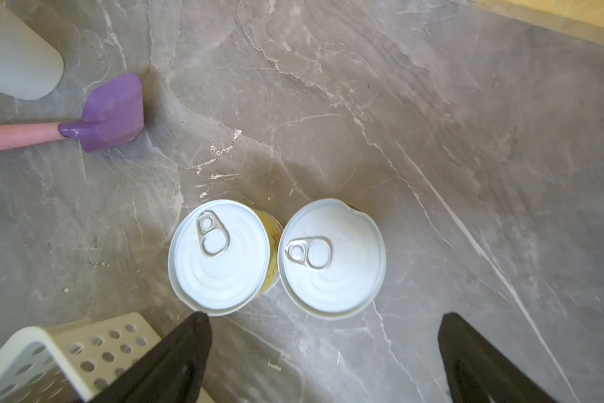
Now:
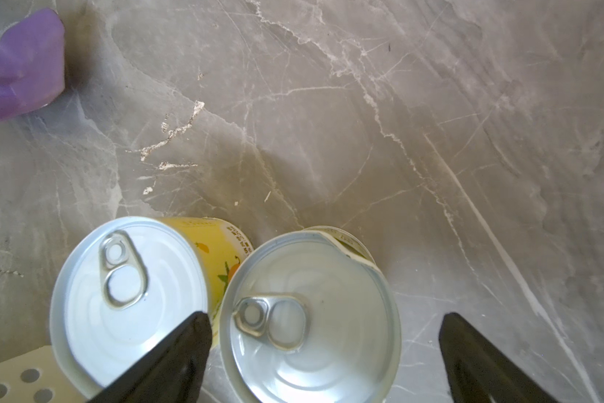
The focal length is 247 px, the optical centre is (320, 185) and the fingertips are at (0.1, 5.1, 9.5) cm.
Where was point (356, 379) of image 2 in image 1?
[361, 283]
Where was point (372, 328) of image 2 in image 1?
[369, 252]
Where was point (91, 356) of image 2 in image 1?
[195, 289]
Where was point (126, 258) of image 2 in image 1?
[215, 226]
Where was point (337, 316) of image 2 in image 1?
[348, 247]
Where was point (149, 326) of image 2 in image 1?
[232, 265]
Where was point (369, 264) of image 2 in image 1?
[364, 215]
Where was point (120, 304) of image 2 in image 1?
[212, 254]
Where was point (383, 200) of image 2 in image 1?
[372, 188]
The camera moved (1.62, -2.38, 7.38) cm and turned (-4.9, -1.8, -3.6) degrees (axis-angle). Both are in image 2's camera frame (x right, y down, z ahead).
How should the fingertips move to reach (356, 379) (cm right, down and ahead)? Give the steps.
Match in image 1: (361, 283)
Lens distortion: small
Corrected for the turn = (361, 283) rotated by (4.9, 1.8, 3.6) degrees = (362, 262)
Disparity in y = 262 - 379 = -117 px
Pixels from centre = 262 - 185 = 77 px
Depth = (focal length · move down - pixels from centre · move ahead) / disparity = (247 · (-2.38) - 77 · 7.38) / (-117) = (-587.86 - 568.26) / (-117) = -1156.12 / (-117) = 9.9 cm
Right of the camera ≈ 1.4 cm
Down from the camera ≈ 7.3 cm
Offset = (right, down, depth) - fingertips = (1.4, 7.3, 9.9) - (0.1, 5.1, 9.5) = (1.3, 2.2, 0.4) cm
Between the fingers? no
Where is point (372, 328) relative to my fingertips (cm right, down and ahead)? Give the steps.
Match in image 1: (369, 252)
Lens distortion: small
Corrected for the turn = (369, 252) rotated by (4.9, 1.8, 3.6) degrees = (372, 233)
Disparity in y = 233 - 328 = -95 px
Pixels from centre = 233 - 185 = 48 px
Depth = (focal length · move down - pixels from centre · move ahead) / disparity = (247 · (-2.38) - 48 · 7.38) / (-95) = (-587.86 - 354.24) / (-95) = -942.1 / (-95) = 9.9 cm
Right of the camera ≈ 2.1 cm
Down from the camera ≈ 5.4 cm
Offset = (right, down, depth) - fingertips = (2.1, 5.4, 9.9) - (0.1, 5.1, 9.5) = (2.0, 0.3, 0.4) cm
Between the fingers? maybe
